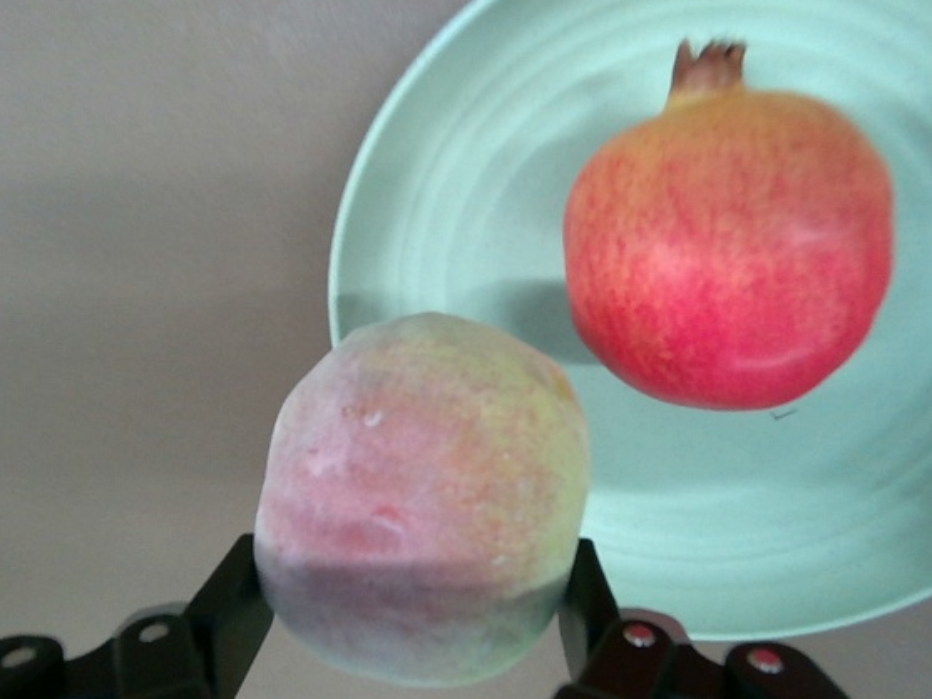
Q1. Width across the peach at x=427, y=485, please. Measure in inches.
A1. Looks like 2.5 inches.

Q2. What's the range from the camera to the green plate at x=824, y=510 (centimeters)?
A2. I'd estimate 22.1 centimeters.

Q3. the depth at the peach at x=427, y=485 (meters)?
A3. The depth is 0.119 meters.

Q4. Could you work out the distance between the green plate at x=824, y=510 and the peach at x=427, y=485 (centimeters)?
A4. roughly 17.0 centimeters

